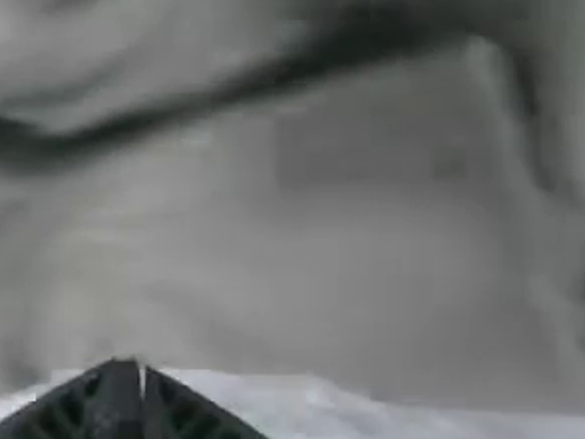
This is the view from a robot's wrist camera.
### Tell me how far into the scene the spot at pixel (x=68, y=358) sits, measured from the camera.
Approx. 180 mm

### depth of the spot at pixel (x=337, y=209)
Approx. 167 mm

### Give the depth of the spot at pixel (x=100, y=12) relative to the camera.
Approx. 160 mm

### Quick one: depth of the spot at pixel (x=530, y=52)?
Approx. 164 mm

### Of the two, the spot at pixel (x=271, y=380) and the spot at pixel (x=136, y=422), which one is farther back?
The spot at pixel (x=271, y=380)

